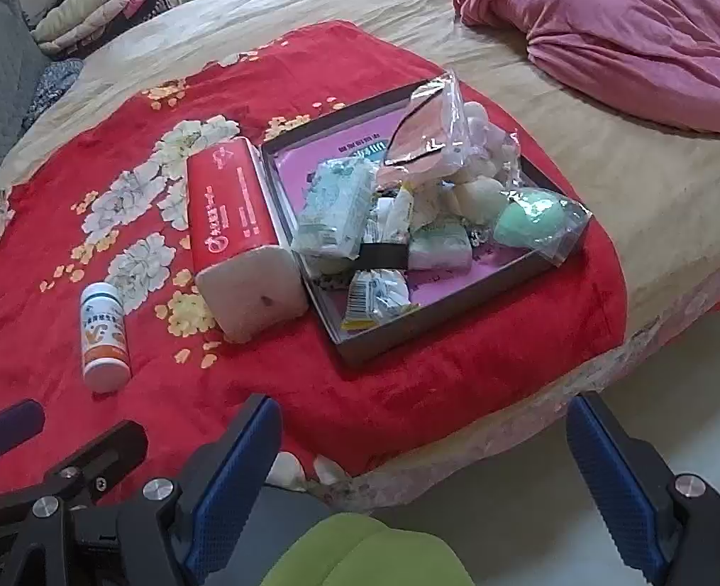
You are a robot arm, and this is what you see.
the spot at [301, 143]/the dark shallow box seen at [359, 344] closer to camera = dark shallow box seen at [359, 344]
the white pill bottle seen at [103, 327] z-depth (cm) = 36.9
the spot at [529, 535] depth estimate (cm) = 59.5
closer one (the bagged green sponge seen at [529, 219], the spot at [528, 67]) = bagged green sponge seen at [529, 219]
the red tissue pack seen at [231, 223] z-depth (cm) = 32.9
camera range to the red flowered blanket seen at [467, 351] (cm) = 31.4
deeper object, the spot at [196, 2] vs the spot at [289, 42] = spot at [196, 2]
